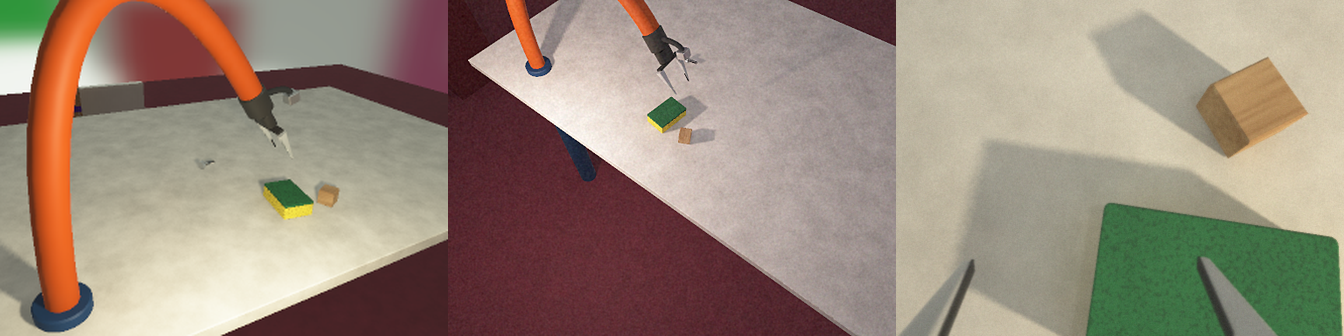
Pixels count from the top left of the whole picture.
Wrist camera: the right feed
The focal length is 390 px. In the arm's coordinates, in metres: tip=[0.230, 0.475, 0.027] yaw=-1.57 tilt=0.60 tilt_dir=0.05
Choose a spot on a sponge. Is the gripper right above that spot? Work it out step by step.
Sponge: pixel (1174, 309)
Where the gripper would land if lowered straight down: (1093, 255)
Offset right in the image: about 0.036 m
Offset up in the image: about -0.023 m
Image right, in the arm's axes = (cos(yaw), sin(yaw)) = (cos(-1.57), sin(-1.57)) = (0.001, -1.000)
Image up, in the arm's axes = (-sin(yaw), cos(yaw)) = (1.000, 0.001)
Move = offset right * image right + offset up * image up = 0.036 * (0.001, -1.000) + (-0.023) * (1.000, 0.001) = (-0.023, -0.036) m
New position = tip + move = (0.230, 0.475) + (-0.023, -0.036) = (0.207, 0.439) m
Length of the move = sqrt((-0.023)^2 + (-0.036)^2) = 0.043 m
Lined up (within 0.02 m)? 0.043 >= 0.02, so no
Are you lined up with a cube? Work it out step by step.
Cube: pixel (1249, 107)
Where the gripper would land if lowered straight down: (1093, 255)
Offset right in the image: about 0.083 m
Offset up in the image: about 0.072 m
Image right, in the arm's axes = (cos(yaw), sin(yaw)) = (cos(-1.57), sin(-1.57)) = (0.001, -1.000)
Image up, in the arm's axes = (-sin(yaw), cos(yaw)) = (1.000, 0.001)
Move = offset right * image right + offset up * image up = 0.083 * (0.001, -1.000) + 0.072 * (1.000, 0.001) = (0.072, -0.083) m
New position = tip + move = (0.230, 0.475) + (0.072, -0.083) = (0.302, 0.392) m
Length of the move = sqrt(0.072^2 + (-0.083)^2) = 0.110 m
Lined up (within 0.02 m)? 0.110 >= 0.02, so no
